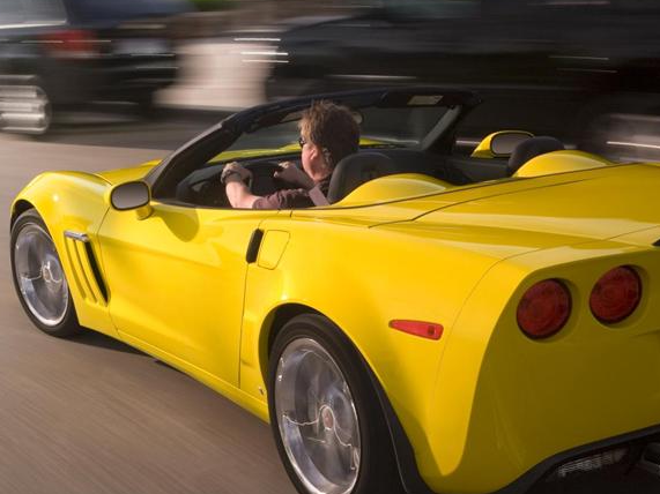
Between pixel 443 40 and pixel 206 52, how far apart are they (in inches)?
444

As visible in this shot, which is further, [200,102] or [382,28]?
[200,102]

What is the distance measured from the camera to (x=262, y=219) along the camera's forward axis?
4049 mm

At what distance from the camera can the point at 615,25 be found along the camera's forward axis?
848 centimetres

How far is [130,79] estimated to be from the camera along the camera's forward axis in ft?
45.4

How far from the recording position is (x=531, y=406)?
3165 mm

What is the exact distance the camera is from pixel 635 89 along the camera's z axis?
8394 mm

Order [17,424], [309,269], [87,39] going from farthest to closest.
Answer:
[87,39] → [17,424] → [309,269]

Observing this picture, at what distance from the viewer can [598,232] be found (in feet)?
11.1

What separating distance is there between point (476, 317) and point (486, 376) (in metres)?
0.15

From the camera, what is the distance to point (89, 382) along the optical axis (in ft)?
17.4

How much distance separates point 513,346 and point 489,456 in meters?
0.31

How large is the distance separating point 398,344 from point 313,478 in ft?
2.38

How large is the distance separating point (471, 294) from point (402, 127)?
2168 mm

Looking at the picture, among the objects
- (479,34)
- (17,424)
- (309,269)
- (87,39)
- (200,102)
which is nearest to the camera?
(309,269)

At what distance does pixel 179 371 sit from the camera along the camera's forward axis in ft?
16.9

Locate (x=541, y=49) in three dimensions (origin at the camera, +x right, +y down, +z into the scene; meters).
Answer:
(1.47, -1.38, 8.90)

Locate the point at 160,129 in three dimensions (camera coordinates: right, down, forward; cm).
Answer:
(-182, -126, 1389)

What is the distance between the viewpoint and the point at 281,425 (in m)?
3.95

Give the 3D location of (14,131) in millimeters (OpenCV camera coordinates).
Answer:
(-3428, -1259, 14148)

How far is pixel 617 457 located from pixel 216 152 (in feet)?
6.41

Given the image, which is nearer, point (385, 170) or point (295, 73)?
point (385, 170)

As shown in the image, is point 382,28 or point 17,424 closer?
point 17,424
